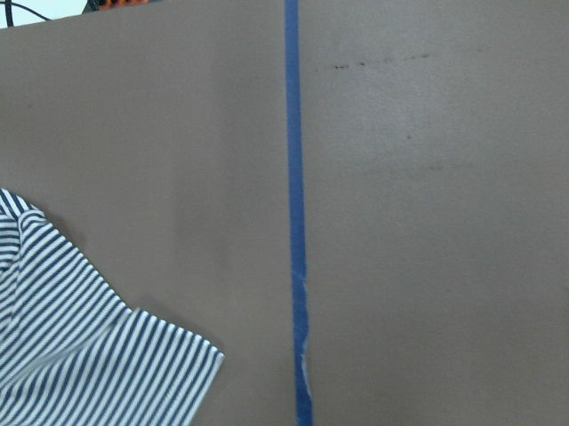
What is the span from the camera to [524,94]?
0.27 meters

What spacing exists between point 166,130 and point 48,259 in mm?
124

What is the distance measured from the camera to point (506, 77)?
26.9cm

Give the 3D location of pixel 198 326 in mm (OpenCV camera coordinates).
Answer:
(-57, 75, 269)

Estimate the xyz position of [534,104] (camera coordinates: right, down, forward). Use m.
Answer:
(0.159, -0.069, 0.262)

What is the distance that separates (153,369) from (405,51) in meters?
0.27

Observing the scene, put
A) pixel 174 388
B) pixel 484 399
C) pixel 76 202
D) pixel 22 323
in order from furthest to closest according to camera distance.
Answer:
pixel 76 202 → pixel 22 323 → pixel 174 388 → pixel 484 399

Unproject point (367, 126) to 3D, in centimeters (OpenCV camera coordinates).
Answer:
(5.5, -5.8, 27.8)

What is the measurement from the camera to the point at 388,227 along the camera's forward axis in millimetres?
261

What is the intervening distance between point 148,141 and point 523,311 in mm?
272

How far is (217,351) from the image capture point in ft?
0.86

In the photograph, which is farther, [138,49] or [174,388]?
[138,49]

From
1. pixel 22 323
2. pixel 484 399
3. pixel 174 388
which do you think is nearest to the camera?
pixel 484 399

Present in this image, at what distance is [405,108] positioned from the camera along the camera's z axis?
0.28 metres

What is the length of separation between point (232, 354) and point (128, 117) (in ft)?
0.63

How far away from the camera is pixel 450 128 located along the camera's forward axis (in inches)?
10.56

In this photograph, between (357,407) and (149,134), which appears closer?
(357,407)

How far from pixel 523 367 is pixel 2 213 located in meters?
0.36

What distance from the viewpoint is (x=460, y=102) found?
0.888 ft

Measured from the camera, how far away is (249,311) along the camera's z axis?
265 millimetres

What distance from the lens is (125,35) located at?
33.0cm

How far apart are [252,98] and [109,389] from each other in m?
0.22

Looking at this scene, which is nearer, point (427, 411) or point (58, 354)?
point (427, 411)
